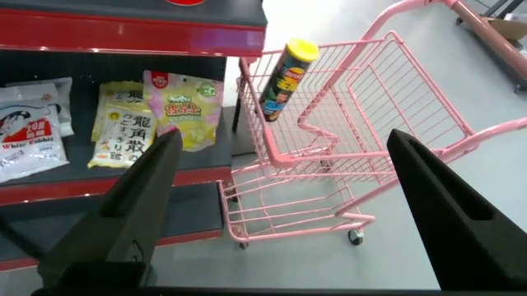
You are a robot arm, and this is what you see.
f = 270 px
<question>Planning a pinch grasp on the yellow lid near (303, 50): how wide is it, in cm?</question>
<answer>6.2 cm</answer>
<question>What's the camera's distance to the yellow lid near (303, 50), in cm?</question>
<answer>53.2 cm</answer>
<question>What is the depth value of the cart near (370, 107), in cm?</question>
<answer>172.9 cm</answer>
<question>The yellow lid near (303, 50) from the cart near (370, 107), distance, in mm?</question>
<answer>1344 mm</answer>
